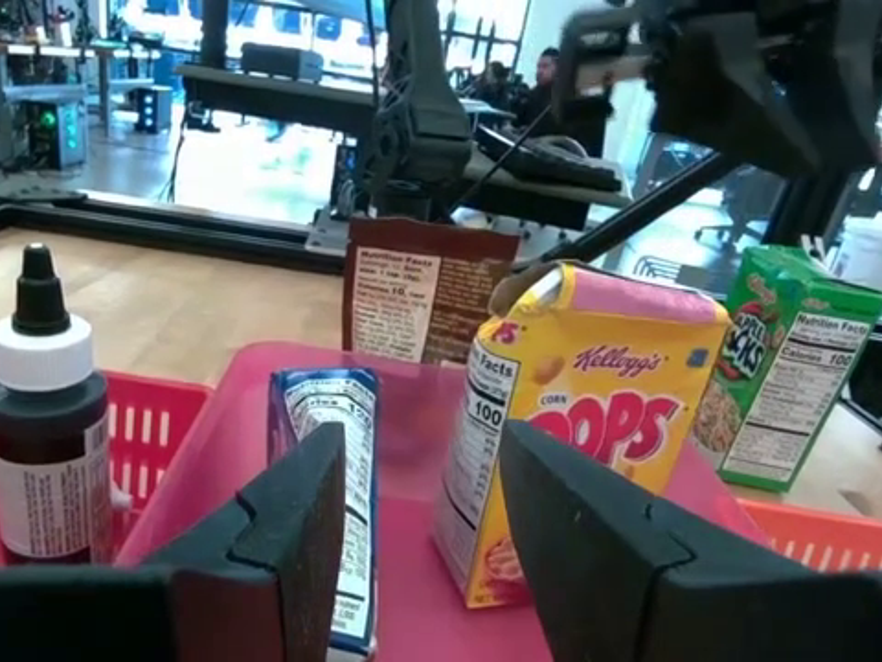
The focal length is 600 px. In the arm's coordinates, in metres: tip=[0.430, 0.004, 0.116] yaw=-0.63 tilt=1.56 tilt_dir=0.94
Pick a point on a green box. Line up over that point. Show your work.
Green box: at (803, 313)
Spot straight below the gripper: (382, 626)
Error right in the picture: about 0.209 m
Error up in the picture: about 0.180 m
Picture right, in the arm's axes = (cos(yaw), sin(yaw)) = (cos(-0.63), sin(-0.63)) = (0.808, -0.589)
Picture up, in the arm's axes = (-sin(yaw), cos(yaw)) = (0.589, 0.808)
Move = error right * picture right + error up * picture up = 0.209 * (0.808, -0.589) + 0.180 * (0.589, 0.808) = (0.275, 0.022) m
Target = tip + move = (0.430, 0.004) + (0.275, 0.022) = (0.705, 0.026) m
Distance to move = sqrt(0.275^2 + 0.022^2) = 0.276 m
Lined up to begin with (within 0.02 m)? 0.276 >= 0.02, so no
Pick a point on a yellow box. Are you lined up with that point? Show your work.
Yellow box: at (594, 348)
Spot straight below the gripper: (382, 626)
Error right in the picture: about 0.065 m
Error up in the picture: about 0.082 m
Picture right, in the arm's axes = (cos(yaw), sin(yaw)) = (cos(-0.63), sin(-0.63)) = (0.808, -0.589)
Picture up, in the arm's axes = (-sin(yaw), cos(yaw)) = (0.589, 0.808)
Move = error right * picture right + error up * picture up = 0.065 * (0.808, -0.589) + 0.082 * (0.589, 0.808) = (0.101, 0.028) m
Target = tip + move = (0.430, 0.004) + (0.101, 0.028) = (0.531, 0.032) m
Distance to move = sqrt(0.101^2 + 0.028^2) = 0.105 m
Lined up (within 0.02 m)? 0.105 >= 0.02, so no
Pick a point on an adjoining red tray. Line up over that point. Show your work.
Adjoining red tray: at (427, 627)
Spot straight below the gripper: (382, 626)
Error right in the picture: about 0.029 m
Error up in the picture: about 0.069 m
Picture right, in the arm's axes = (cos(yaw), sin(yaw)) = (cos(-0.63), sin(-0.63)) = (0.808, -0.589)
Picture up, in the arm's axes = (-sin(yaw), cos(yaw)) = (0.589, 0.808)
Move = error right * picture right + error up * picture up = 0.029 * (0.808, -0.589) + 0.069 * (0.589, 0.808) = (0.064, 0.039) m
Target = tip + move = (0.430, 0.004) + (0.064, 0.039) = (0.494, 0.043) m
Distance to move = sqrt(0.064^2 + 0.039^2) = 0.075 m
Lined up to begin with (within 0.02 m)? 0.075 >= 0.02, so no
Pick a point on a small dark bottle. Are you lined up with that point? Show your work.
Small dark bottle: at (48, 387)
Spot straight below the gripper: (382, 626)
Error right in the picture: about -0.098 m
Error up in the picture: about 0.060 m
Picture right, in the arm's axes = (cos(yaw), sin(yaw)) = (cos(-0.63), sin(-0.63)) = (0.808, -0.589)
Picture up, in the arm's axes = (-sin(yaw), cos(yaw)) = (0.589, 0.808)
Move = error right * picture right + error up * picture up = -0.098 * (0.808, -0.589) + 0.060 * (0.589, 0.808) = (-0.044, 0.106) m
Target = tip + move = (0.430, 0.004) + (-0.044, 0.106) = (0.386, 0.110) m
Distance to move = sqrt((-0.044)^2 + 0.106^2) = 0.115 m
Lined up (within 0.02 m)? 0.115 >= 0.02, so no
